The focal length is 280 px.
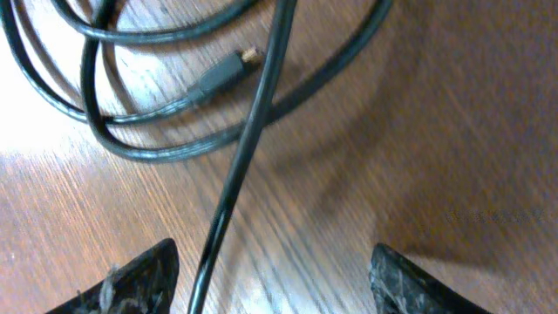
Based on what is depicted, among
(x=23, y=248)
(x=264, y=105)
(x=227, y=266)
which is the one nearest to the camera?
(x=264, y=105)

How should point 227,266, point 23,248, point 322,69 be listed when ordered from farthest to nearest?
point 23,248, point 227,266, point 322,69

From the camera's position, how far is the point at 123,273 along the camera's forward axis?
0.070m

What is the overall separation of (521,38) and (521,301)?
85 millimetres

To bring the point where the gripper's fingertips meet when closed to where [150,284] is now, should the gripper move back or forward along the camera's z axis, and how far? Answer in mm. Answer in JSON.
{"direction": "back", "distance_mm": 20}

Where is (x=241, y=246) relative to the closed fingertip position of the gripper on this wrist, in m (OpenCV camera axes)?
(-0.015, 0.004, 0.028)

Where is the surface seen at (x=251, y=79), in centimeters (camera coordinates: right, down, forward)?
(-1.0, -3.1, 11.5)

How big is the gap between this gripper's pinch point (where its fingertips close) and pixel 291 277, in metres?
0.028

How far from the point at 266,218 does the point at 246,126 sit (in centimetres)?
4.8

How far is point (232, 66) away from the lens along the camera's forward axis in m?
0.101

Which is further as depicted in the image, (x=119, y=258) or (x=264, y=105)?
(x=119, y=258)

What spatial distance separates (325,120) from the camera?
0.354 ft

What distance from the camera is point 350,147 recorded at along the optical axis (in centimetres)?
10.6

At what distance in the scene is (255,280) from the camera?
0.399 feet

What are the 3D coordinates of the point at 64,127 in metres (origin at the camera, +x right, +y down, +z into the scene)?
(-0.112, -0.015, 0.148)

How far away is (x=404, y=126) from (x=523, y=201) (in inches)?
1.73

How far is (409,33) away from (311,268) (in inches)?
3.72

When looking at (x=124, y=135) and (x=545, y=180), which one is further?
(x=124, y=135)

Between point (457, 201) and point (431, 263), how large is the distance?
2.4 centimetres

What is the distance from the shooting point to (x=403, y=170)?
3.98 inches

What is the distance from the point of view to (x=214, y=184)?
0.407 ft

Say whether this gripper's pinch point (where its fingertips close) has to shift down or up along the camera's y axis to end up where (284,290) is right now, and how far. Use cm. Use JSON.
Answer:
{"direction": "down", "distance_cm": 2.1}

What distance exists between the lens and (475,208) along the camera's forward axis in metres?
0.095

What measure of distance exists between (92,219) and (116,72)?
3.01 inches

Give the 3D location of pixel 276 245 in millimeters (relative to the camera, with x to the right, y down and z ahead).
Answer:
(0, 37, 117)

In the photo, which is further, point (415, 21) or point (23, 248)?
point (23, 248)

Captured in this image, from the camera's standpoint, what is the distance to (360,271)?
0.108 metres
